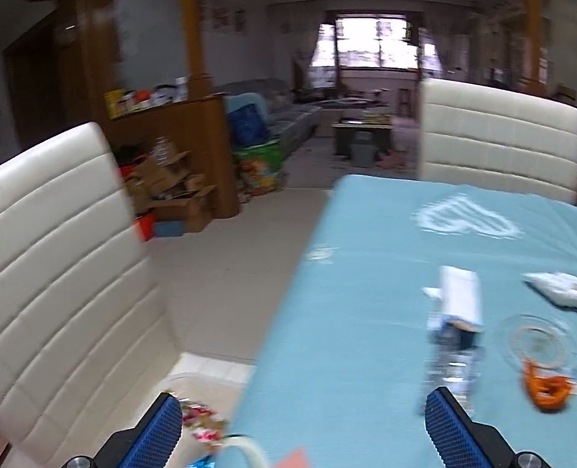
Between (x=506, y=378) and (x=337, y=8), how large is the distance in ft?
19.93

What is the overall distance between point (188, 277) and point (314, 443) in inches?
67.02

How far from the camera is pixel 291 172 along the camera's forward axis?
318.8 cm

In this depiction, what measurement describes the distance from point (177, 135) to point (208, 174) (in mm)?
352

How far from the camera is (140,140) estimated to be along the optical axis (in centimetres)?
225.4

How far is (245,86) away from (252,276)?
3.42m

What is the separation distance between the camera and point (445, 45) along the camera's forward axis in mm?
4523

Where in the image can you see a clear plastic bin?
(217, 396)

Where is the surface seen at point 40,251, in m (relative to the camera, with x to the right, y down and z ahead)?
(-0.341, 0.006, 0.385)

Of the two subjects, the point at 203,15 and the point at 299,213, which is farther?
the point at 203,15

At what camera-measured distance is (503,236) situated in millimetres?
410

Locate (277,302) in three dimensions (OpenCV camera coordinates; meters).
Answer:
(-0.049, 0.307, 1.535)

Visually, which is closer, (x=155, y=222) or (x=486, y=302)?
(x=486, y=302)

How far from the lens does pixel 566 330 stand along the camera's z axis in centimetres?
24.7

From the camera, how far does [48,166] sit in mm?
402

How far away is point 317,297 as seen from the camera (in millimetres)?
333

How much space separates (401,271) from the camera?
35.8 cm

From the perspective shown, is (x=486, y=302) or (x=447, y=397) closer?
(x=447, y=397)
